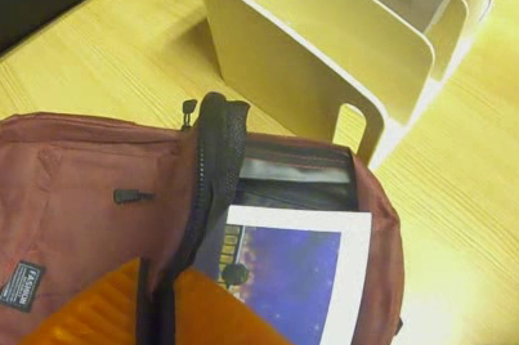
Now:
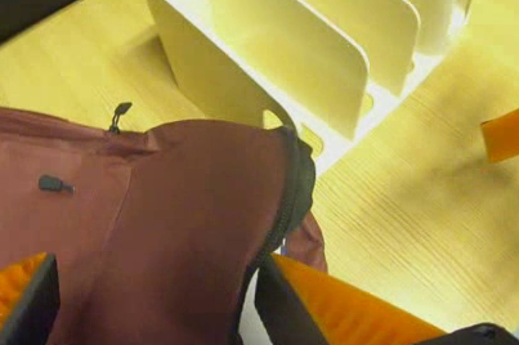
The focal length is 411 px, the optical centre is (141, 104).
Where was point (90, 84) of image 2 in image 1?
[126, 81]
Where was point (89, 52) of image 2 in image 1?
[119, 48]
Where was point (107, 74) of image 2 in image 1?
[143, 69]
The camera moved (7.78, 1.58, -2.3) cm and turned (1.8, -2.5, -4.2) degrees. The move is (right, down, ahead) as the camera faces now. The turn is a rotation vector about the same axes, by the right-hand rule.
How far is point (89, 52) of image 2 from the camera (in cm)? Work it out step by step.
Match in image 1: (119, 48)
Lens distortion: too large to triangulate
Estimated depth ≈ 58.7 cm
